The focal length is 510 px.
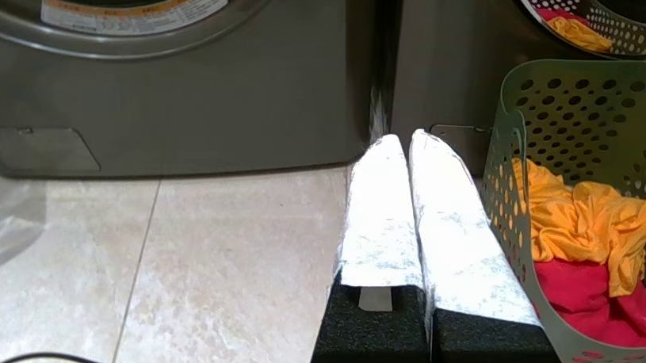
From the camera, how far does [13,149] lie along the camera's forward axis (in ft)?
2.858

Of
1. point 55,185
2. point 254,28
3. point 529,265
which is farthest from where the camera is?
point 55,185

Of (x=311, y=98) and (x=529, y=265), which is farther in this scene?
(x=311, y=98)

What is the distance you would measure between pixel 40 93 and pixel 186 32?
0.244 m

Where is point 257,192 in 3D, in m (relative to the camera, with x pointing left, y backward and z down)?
(0.114, -0.926, 0.020)

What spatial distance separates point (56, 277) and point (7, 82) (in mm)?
308

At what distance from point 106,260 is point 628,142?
0.842m

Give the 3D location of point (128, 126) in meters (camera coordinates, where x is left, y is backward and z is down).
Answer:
(0.301, -0.824, -0.087)

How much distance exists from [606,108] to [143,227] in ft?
2.489

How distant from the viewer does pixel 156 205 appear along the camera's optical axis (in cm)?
91.6

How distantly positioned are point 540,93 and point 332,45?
300mm

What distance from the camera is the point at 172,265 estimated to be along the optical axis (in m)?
0.850

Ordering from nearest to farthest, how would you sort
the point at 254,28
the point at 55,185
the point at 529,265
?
the point at 529,265 → the point at 254,28 → the point at 55,185

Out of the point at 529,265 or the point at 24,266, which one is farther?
the point at 24,266

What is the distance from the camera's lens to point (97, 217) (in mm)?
907

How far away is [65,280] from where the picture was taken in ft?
2.759

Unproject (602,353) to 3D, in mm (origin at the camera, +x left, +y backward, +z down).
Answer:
(-272, -475, 167)

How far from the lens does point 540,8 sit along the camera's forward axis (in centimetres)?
60.8

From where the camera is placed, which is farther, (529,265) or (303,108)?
(303,108)

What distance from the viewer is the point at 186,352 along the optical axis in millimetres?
767

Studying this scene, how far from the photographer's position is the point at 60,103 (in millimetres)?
780

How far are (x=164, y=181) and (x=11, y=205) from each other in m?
0.257

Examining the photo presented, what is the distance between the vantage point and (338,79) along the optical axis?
770 mm
